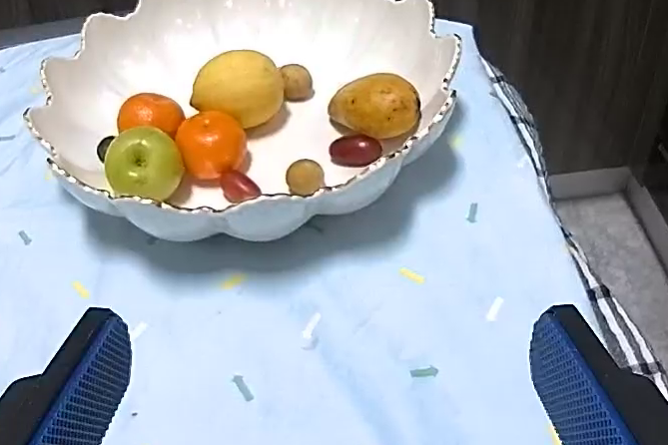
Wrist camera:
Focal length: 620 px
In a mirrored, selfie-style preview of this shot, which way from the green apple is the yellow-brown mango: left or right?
left
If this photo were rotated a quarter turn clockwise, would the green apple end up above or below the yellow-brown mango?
above
